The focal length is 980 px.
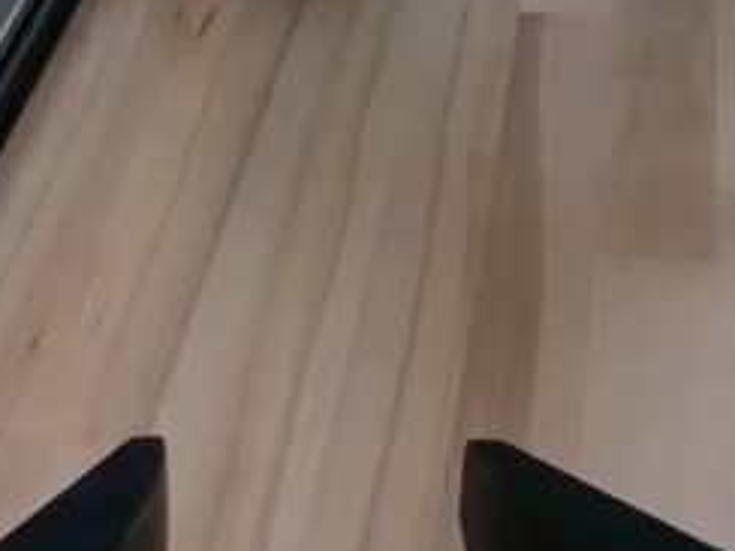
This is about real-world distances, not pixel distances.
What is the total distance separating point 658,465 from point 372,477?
102mm

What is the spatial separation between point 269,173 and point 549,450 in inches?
7.32

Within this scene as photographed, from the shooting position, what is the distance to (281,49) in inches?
20.38

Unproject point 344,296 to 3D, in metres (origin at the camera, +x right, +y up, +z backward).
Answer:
(-0.011, -0.009, -0.418)

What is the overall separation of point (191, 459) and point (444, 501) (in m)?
0.098

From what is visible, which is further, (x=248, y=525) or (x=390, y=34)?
(x=390, y=34)

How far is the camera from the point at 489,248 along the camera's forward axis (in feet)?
1.407

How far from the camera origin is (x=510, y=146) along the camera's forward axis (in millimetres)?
464

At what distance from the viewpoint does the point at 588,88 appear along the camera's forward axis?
1.584ft

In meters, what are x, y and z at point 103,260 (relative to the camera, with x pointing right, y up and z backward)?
(-0.122, 0.007, -0.439)

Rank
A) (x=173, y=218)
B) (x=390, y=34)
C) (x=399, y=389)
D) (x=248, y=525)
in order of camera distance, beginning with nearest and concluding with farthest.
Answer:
(x=248, y=525)
(x=399, y=389)
(x=173, y=218)
(x=390, y=34)

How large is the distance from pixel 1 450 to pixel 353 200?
190 millimetres

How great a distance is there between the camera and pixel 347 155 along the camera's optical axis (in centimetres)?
46.7

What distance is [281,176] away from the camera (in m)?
0.462

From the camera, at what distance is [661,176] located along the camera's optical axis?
1.466ft

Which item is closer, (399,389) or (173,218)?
(399,389)

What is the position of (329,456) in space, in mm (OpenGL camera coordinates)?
(-16, -69, -373)

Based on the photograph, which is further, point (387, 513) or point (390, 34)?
point (390, 34)

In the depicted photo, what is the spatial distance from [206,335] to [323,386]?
5.8cm

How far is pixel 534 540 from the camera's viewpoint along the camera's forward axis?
8.8 cm

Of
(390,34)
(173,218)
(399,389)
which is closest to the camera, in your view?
(399,389)

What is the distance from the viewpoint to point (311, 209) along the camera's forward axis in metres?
0.449

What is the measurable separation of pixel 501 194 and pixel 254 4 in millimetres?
192
